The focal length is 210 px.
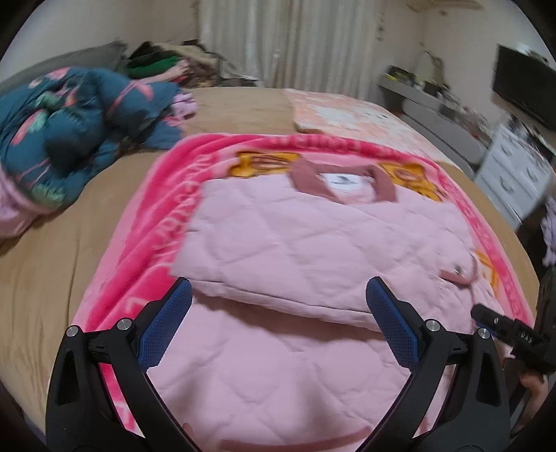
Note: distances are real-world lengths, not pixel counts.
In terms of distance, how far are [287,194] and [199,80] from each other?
209.0 centimetres

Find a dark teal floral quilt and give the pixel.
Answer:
[70, 129]

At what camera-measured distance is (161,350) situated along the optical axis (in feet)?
0.227

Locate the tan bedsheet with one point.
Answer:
[45, 264]

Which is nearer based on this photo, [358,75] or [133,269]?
[133,269]

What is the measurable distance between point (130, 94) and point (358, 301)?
0.740 metres

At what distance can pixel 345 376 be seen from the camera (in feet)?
0.559

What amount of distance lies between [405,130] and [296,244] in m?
1.081

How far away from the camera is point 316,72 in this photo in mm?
2101

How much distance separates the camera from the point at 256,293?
199 mm

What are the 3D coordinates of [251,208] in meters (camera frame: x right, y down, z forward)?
(-0.035, -0.018, 0.285)

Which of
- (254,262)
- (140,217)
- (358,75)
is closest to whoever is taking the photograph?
(254,262)

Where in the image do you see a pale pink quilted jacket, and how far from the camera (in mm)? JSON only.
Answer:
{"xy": [313, 250], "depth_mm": 238}

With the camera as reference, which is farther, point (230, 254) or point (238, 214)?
point (238, 214)

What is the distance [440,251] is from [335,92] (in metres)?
2.695

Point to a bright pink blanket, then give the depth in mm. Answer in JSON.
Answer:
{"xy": [146, 236], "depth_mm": 307}

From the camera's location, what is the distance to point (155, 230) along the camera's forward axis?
316 millimetres

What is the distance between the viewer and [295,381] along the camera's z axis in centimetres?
16.8

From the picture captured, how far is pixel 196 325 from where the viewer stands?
200 millimetres

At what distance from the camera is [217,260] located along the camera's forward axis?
9.12 inches

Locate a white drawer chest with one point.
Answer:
(514, 174)

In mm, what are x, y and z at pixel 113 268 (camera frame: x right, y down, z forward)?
(-271, 79, 269)
